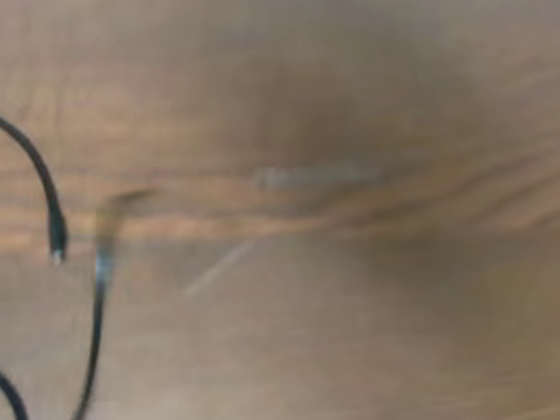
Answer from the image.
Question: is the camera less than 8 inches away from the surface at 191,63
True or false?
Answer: false

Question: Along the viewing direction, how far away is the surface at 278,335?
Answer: 16.3 inches, roughly.

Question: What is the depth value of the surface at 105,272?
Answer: Maybe 16.5 inches.

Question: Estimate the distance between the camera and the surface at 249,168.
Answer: Looks like 17.8 inches.

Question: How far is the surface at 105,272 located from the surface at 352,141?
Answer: It's about 7.2 inches.

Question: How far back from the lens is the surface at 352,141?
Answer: The depth is 18.3 inches.

